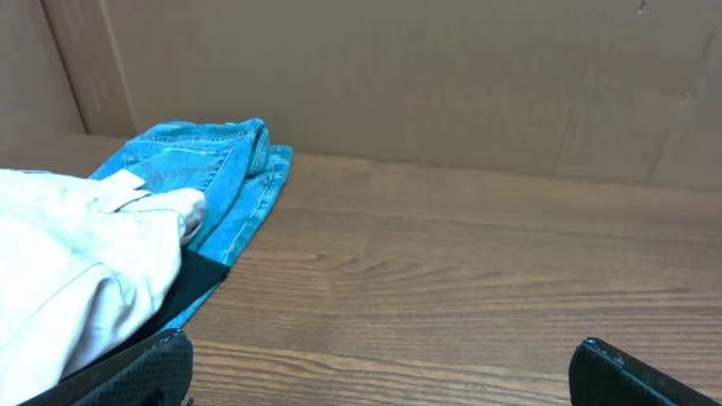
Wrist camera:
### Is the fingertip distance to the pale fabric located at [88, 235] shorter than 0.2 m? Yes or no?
no

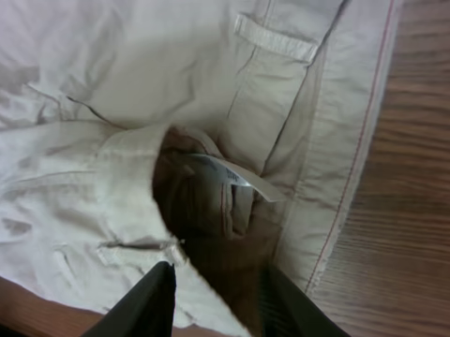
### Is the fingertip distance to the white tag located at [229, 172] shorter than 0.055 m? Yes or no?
no

